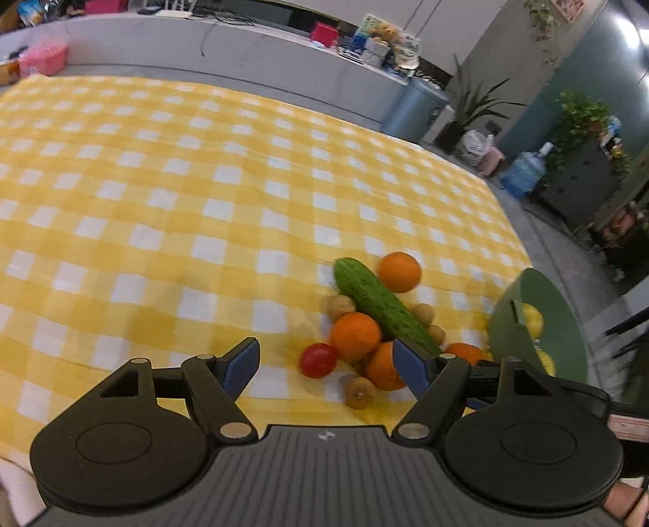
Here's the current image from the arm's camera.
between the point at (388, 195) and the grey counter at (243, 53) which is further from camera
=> The grey counter at (243, 53).
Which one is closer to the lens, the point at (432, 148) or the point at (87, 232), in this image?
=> The point at (87, 232).
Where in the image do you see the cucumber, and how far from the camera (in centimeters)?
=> (381, 310), 26.2 cm
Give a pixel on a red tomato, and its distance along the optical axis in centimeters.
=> (319, 360), 22.4 cm
